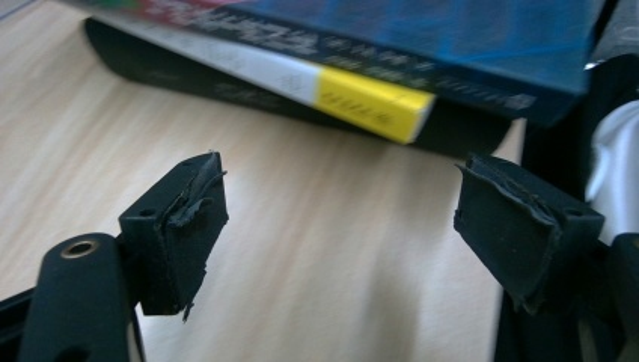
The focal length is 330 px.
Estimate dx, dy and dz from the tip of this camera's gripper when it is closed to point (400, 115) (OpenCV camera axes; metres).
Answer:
(0.018, -0.025, 0.003)

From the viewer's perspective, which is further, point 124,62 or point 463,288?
point 124,62

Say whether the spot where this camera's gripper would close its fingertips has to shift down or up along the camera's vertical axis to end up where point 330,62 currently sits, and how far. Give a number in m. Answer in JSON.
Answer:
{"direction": "up", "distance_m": 0.045}

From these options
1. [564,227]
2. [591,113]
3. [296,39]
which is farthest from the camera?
[591,113]

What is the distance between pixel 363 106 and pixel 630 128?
7.36 inches

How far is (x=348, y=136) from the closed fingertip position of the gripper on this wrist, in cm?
6.4

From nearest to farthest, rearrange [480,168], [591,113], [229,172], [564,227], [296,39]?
1. [564,227]
2. [480,168]
3. [296,39]
4. [229,172]
5. [591,113]

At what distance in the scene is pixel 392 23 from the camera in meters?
0.108

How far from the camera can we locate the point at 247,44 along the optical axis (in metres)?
0.125

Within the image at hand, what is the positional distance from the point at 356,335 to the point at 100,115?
0.584ft

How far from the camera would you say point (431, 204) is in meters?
0.150

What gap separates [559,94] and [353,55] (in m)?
0.064

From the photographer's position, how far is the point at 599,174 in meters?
0.191

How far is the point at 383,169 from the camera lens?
0.160 meters

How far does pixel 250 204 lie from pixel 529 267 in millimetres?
113

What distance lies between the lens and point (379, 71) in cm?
11.3

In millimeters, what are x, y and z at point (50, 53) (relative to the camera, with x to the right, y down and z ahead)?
(-175, -83, 211)

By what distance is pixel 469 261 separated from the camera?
13.7 centimetres

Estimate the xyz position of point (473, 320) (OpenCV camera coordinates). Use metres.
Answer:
(0.060, 0.054, 0.126)

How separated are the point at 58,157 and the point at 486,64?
202 millimetres

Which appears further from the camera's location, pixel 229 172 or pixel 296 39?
pixel 229 172

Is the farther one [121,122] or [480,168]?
[121,122]

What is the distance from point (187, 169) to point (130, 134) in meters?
0.109

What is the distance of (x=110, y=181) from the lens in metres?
0.161

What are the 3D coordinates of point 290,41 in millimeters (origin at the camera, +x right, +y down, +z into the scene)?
(-11, -50, 117)

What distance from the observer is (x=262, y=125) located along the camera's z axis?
0.175 meters

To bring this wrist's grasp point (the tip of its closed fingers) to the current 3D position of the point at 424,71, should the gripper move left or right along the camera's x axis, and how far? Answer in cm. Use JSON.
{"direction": "right", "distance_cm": 2.4}
